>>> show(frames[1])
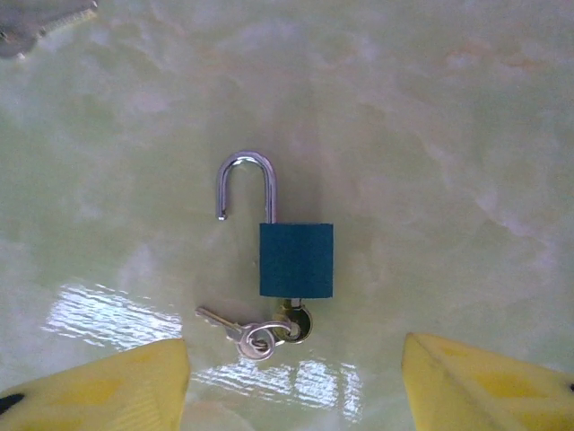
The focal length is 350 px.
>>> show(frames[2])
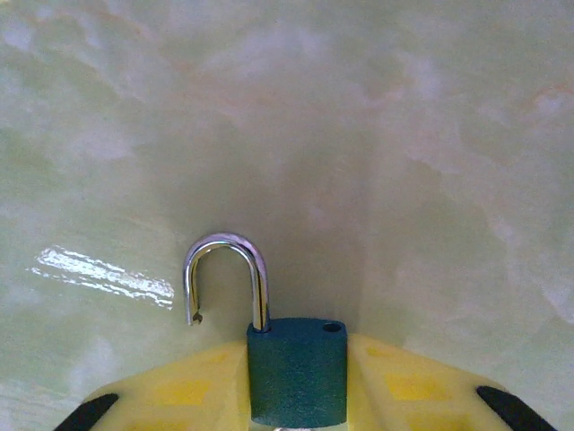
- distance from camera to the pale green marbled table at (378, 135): 0.085 metres
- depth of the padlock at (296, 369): 0.084 metres
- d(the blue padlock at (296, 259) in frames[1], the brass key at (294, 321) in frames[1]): 0.024 metres
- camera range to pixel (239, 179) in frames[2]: 0.085 metres
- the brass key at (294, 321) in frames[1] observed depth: 0.120 metres
